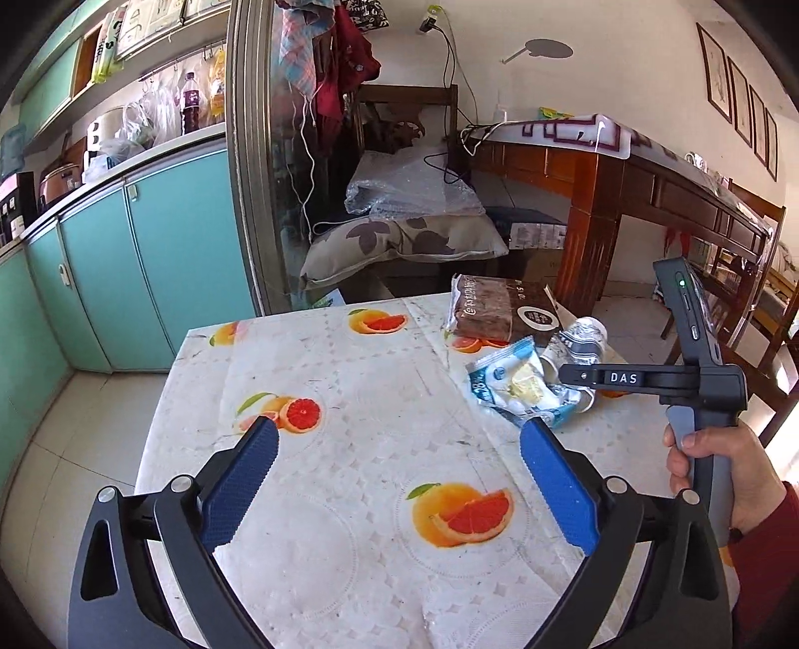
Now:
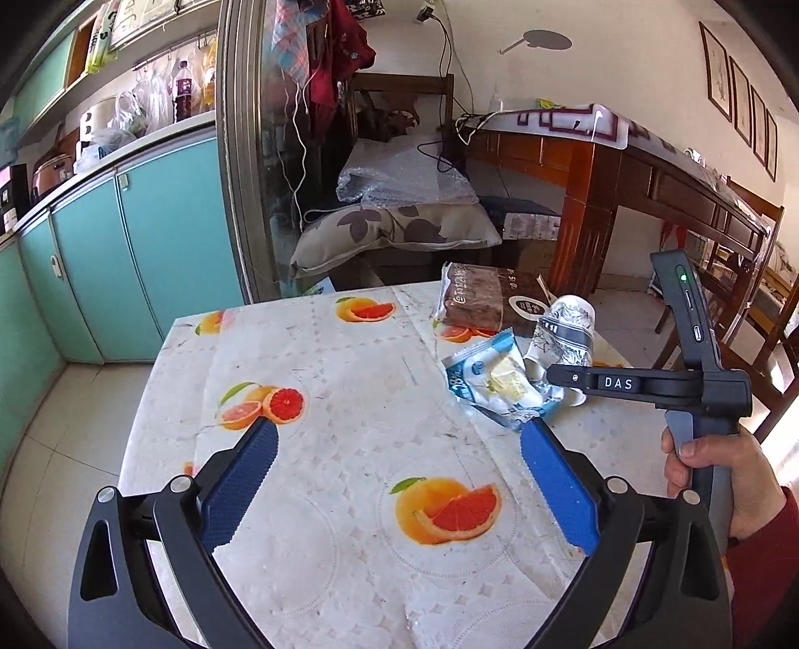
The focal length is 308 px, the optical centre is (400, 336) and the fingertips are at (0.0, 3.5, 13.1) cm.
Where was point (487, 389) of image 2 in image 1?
[507, 393]
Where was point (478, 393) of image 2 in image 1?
[498, 396]
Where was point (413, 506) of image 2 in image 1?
[429, 511]
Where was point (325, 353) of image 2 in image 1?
[340, 364]
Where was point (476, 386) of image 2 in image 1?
[497, 390]
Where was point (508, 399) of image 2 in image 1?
[526, 402]
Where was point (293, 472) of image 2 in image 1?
[312, 480]
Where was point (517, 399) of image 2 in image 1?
[535, 402]
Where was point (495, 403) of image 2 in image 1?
[514, 405]
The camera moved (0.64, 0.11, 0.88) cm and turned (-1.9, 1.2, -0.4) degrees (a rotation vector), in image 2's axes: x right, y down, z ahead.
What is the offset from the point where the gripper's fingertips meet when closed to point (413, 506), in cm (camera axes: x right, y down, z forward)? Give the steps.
Same point in image 1: (429, 511)
Lens distortion: too large to triangulate
Depth by eye ≈ 17.7 cm
Right of the camera ≈ 0.8 cm
Down from the camera ≈ 11.0 cm
From the fingertips = (right, down, depth) - fingertips = (0.8, 11.0, 17.7) - (0.0, 3.5, 13.1) = (0.8, 7.5, 4.6) cm
Is that point where the fingertips would close? no
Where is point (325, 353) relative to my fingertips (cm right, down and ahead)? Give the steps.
Same point in image 1: (340, 364)
Lens distortion: small
Without the rotation = (340, 364) rotated by (1.9, -1.2, 0.4) degrees = (333, 353)
Disparity in x = 333 - 325 = 8 px, too small to triangulate
Depth by eye ≈ 29.7 cm
Right of the camera = (x - centre x) * depth / focal length = (325 - 400) * 29.7 / 308 = -7.2 cm
Down from the camera = (y - centre y) * depth / focal length = (353 - 336) * 29.7 / 308 = 1.6 cm
From the fingertips = (right, down, depth) - fingertips = (-7.2, 1.6, 29.7) - (0.0, 3.5, 13.1) = (-7.2, -1.9, 16.6) cm
Is that point where the fingertips would close? no
